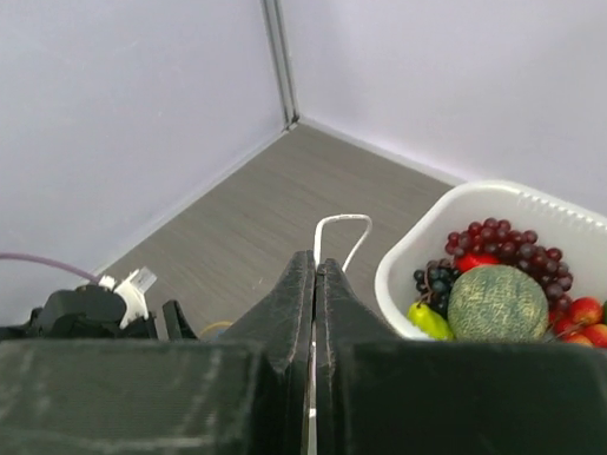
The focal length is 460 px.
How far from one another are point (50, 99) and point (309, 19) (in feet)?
1.576

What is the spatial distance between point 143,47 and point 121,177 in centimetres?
23.1

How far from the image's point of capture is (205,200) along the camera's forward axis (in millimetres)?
909

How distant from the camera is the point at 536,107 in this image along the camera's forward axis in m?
0.675

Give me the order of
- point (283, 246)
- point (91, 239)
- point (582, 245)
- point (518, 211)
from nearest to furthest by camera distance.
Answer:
1. point (582, 245)
2. point (518, 211)
3. point (283, 246)
4. point (91, 239)

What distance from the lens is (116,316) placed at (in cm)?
47.7

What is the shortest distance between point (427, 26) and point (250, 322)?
2.426 feet

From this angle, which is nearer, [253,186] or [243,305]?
[243,305]

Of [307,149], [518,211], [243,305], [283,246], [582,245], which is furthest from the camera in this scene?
[307,149]

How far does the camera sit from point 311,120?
3.462ft

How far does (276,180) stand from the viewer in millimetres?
923

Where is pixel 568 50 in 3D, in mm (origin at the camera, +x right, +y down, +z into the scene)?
(357, -239, 593)

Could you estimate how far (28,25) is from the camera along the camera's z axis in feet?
2.078

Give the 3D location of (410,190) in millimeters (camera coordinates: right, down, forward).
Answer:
(201, -70, 854)

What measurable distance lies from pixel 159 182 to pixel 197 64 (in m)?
0.237

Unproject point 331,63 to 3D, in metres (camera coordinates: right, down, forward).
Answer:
(0.057, -0.330, 0.913)

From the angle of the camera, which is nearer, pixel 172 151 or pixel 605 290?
pixel 605 290

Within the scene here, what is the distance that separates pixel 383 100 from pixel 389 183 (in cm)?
16.1

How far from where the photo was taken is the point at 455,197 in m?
0.629

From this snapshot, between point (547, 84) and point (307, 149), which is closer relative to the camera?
point (547, 84)

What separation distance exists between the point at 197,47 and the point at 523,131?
588mm

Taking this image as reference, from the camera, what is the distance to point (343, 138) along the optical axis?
989 mm

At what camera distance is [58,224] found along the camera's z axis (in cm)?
79.8
